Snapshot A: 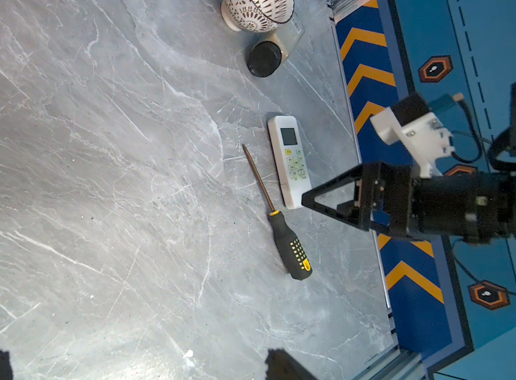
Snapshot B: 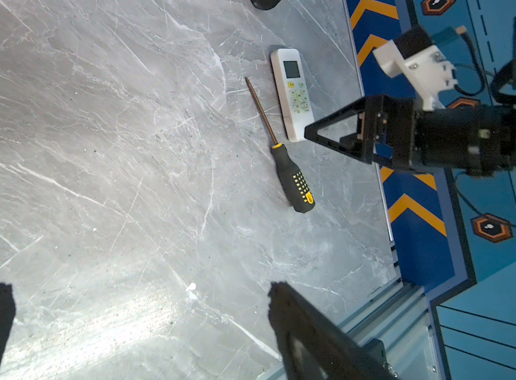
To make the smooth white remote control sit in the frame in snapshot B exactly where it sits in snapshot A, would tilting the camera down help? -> no
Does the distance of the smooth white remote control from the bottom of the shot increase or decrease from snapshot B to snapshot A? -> decrease
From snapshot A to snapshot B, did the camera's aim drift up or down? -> down
